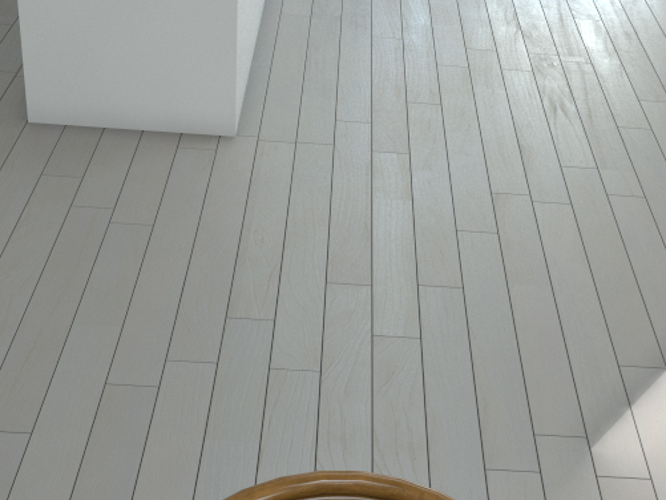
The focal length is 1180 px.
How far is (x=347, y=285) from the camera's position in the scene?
334cm

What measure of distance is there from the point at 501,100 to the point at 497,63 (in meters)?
0.36

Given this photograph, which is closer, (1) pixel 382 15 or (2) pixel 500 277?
(2) pixel 500 277

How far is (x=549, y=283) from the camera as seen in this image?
3406 mm

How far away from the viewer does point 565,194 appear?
3.87 m

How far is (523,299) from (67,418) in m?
1.30

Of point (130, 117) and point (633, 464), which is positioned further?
point (130, 117)

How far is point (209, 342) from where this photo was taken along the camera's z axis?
308 cm

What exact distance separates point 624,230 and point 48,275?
1.76 metres

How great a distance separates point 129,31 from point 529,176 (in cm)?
141

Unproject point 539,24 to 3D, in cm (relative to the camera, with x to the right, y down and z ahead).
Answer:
(91, -100, 519)

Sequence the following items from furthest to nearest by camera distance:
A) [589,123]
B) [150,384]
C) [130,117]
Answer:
[589,123]
[130,117]
[150,384]

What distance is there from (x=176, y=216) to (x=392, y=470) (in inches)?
49.2

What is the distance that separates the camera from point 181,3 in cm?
383

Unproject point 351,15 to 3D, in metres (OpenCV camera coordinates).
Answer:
(0.08, -1.02, 5.13)

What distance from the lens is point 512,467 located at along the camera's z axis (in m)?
2.73

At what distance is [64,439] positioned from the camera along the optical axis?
2.73 m

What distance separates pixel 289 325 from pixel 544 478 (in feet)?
2.71

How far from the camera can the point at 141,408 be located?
2839 mm

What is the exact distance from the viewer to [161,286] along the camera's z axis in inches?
129

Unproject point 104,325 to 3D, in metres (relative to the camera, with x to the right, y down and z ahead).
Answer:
(-0.60, 0.20, 3.12)

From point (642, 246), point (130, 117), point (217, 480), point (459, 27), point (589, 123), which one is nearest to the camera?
point (217, 480)
